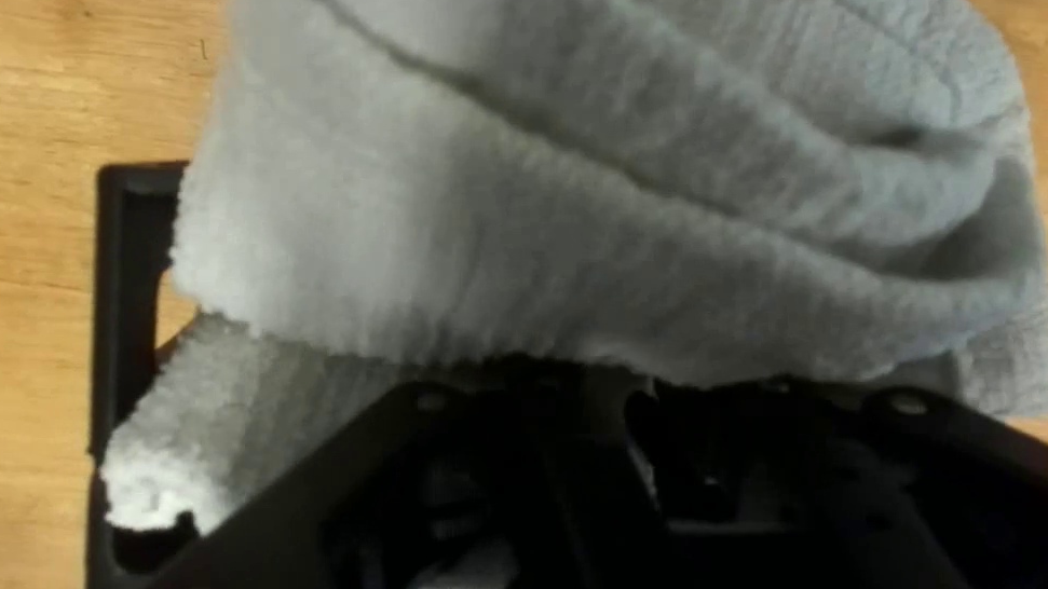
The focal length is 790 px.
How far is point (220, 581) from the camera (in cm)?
8.4
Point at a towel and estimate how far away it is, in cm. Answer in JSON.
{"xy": [615, 131], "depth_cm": 12.6}
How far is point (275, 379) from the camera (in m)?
0.13
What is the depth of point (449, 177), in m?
0.12
